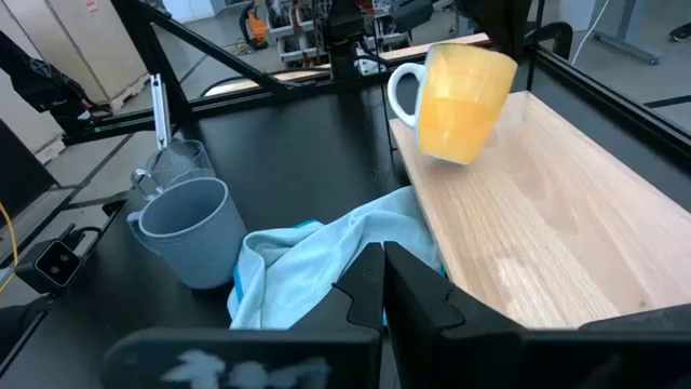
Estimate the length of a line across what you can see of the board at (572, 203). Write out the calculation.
Physical span ≈ 19.6 cm
Edge pixels: (433, 234), (654, 186)
Span in the image = sqrt((654 - 433)^2 + (234 - 186)^2) = 226 px
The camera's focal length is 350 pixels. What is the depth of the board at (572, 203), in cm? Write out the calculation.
Distance = focal length * physical span / span in the image = 350 * 19.6 / 226 = 30.4 cm
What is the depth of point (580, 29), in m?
2.756
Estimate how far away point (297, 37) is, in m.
2.067
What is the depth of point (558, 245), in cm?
27.5
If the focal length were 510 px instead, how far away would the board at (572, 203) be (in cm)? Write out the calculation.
Distance = focal length * physical span / span in the image = 510 * 19.6 / 226 = 44.2 cm
